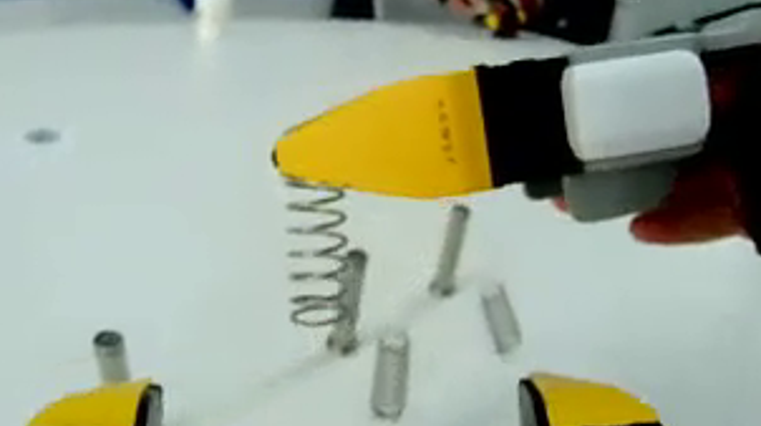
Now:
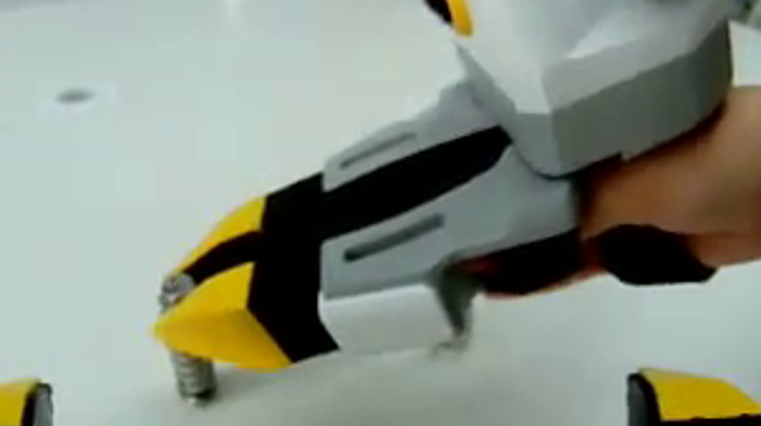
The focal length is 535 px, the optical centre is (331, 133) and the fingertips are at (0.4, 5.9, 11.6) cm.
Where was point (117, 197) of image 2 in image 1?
[74, 246]
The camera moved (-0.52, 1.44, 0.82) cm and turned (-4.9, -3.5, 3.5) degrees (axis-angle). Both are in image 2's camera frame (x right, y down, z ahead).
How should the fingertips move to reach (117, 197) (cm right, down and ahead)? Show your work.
Match in image 1: (74, 246)
Lens distortion: too large to triangulate
Estimated depth: about 31.9 cm
Right of the camera: about -13.6 cm
Down from the camera: about 4.1 cm
From the fingertips = (right, down, depth) - fingertips = (-13.6, 4.1, 31.9) - (0.4, 5.9, 11.6) = (-14.0, -1.8, 20.3) cm
Between the fingers? no
